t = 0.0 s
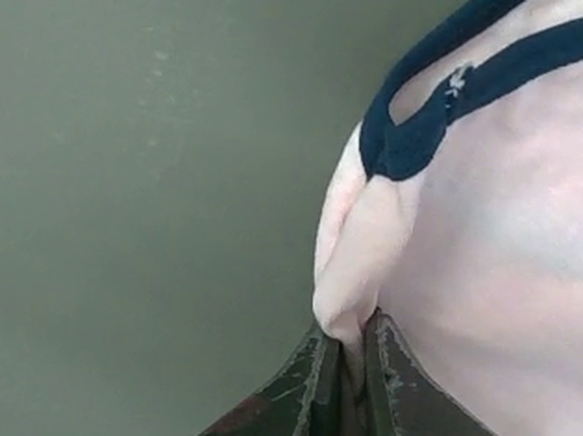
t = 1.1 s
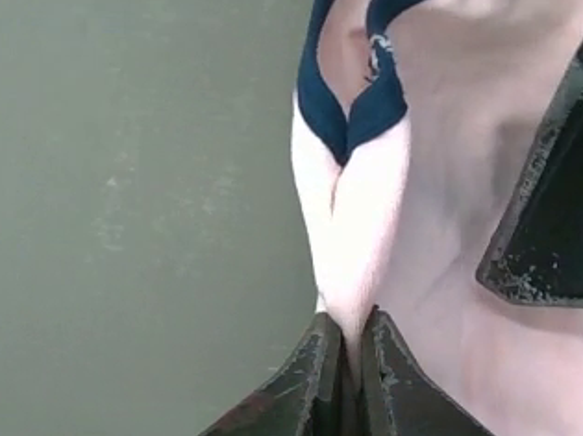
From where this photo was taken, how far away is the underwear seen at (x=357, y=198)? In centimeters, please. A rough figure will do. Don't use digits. fourteen centimetres
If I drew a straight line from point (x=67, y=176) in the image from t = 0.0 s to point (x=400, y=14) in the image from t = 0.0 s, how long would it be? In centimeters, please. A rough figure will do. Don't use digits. seven centimetres
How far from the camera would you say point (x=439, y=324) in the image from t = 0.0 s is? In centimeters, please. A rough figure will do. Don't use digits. fourteen centimetres
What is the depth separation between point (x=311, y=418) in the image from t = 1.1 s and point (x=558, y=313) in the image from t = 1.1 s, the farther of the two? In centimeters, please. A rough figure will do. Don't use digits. eleven centimetres
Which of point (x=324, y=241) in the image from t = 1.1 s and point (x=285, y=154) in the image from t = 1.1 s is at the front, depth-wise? point (x=324, y=241) in the image from t = 1.1 s
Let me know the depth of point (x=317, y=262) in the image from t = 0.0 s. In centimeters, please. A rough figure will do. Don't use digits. fourteen centimetres
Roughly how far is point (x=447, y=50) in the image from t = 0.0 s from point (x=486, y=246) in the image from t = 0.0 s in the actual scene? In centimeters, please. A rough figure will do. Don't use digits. four centimetres
